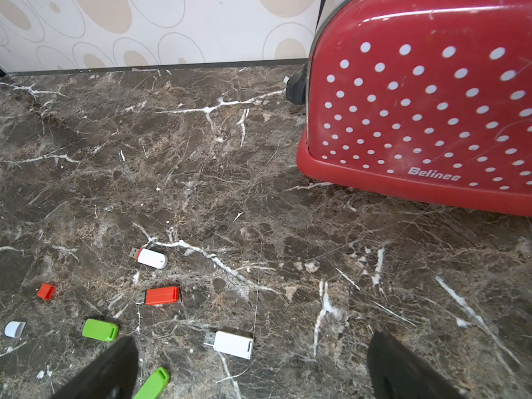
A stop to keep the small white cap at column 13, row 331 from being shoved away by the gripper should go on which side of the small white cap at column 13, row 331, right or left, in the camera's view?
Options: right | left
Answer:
left
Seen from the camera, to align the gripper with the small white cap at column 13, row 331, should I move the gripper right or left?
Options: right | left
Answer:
left
